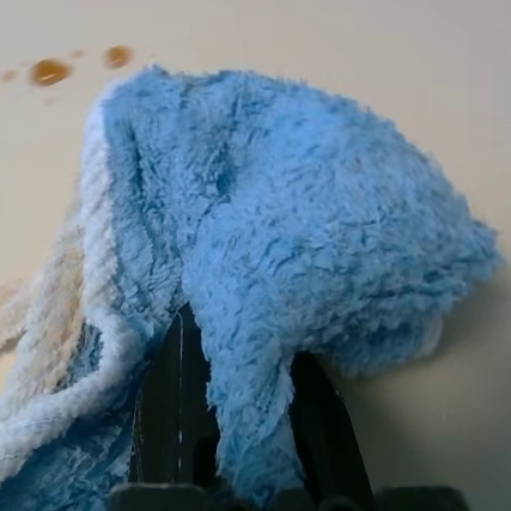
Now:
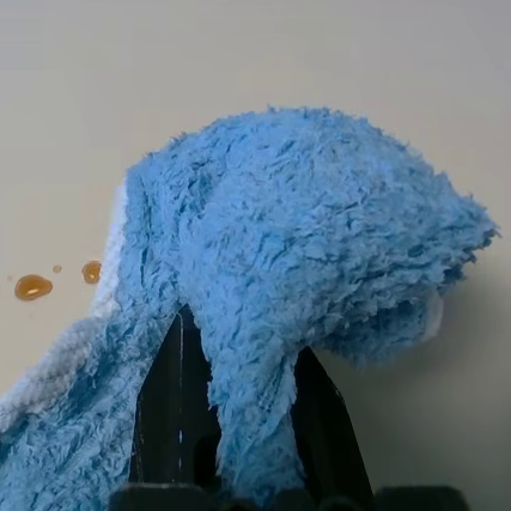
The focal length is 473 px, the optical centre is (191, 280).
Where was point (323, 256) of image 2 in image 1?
moved
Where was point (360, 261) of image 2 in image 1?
moved
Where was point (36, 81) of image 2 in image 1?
out of view
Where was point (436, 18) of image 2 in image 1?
out of view
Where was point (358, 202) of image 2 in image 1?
moved
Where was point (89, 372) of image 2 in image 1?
moved
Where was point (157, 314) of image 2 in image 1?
moved
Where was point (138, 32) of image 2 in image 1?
out of view
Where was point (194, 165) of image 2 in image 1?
moved
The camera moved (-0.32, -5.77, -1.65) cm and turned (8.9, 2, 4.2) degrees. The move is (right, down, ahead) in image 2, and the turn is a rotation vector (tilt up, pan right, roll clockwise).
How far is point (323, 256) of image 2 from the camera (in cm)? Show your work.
Same point in image 1: it moved, so can't triangulate
Depth by eye: about 8.5 cm
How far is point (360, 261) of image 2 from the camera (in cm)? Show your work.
Same point in image 1: it moved, so can't triangulate
Depth by eye: about 8.6 cm
